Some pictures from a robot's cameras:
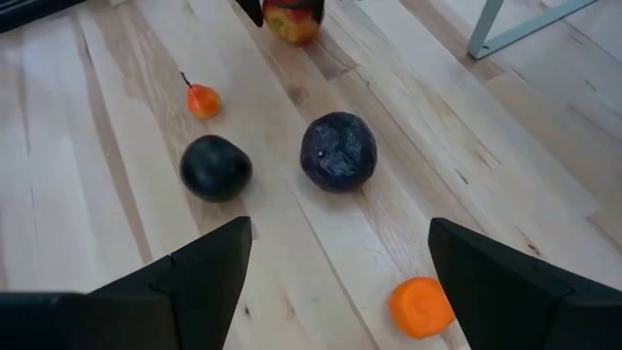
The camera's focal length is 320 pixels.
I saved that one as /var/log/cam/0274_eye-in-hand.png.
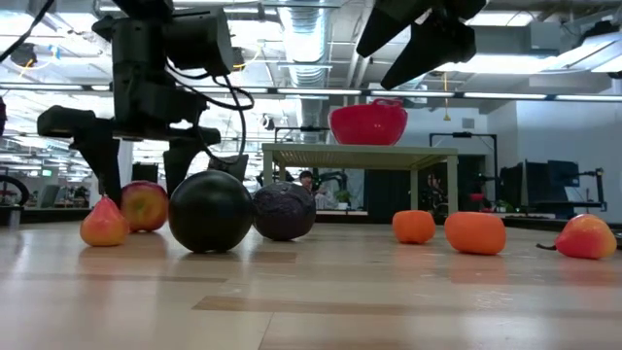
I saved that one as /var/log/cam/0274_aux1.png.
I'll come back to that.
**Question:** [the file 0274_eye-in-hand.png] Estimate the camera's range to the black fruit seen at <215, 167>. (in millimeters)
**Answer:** 246

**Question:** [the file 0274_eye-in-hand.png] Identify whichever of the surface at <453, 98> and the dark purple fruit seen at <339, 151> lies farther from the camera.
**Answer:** surface at <453, 98>

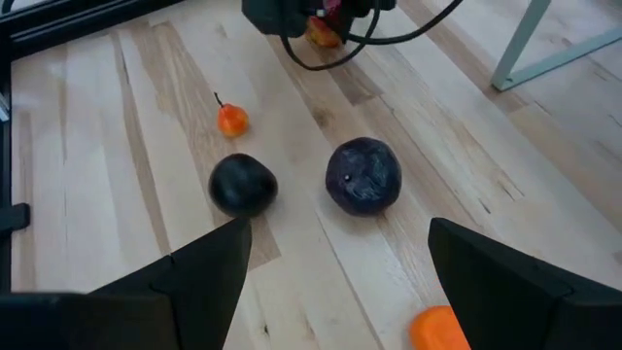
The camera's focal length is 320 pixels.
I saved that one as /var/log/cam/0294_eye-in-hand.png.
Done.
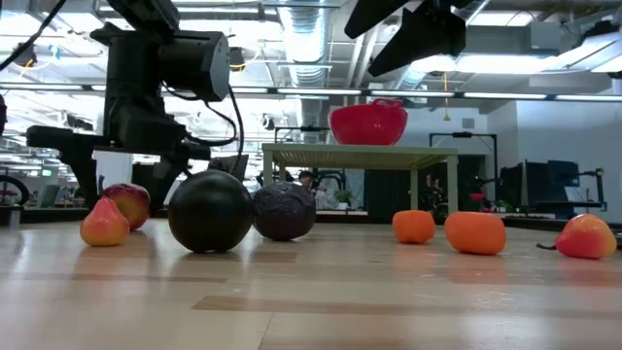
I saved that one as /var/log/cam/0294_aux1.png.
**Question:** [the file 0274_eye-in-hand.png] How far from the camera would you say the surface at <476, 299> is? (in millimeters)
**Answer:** 81

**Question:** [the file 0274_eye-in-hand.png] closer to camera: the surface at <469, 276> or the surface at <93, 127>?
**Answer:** surface at <469, 276>

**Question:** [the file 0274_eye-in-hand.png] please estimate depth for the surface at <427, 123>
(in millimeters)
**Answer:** 303

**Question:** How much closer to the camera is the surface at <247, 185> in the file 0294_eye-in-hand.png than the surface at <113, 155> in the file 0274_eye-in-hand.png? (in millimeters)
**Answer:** 61

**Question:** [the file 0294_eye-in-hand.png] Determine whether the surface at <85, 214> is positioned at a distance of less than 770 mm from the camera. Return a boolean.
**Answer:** true

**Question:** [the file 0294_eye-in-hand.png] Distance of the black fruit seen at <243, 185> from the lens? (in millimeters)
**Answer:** 254

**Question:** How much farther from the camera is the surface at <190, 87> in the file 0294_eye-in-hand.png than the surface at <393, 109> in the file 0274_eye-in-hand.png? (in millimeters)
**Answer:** 64

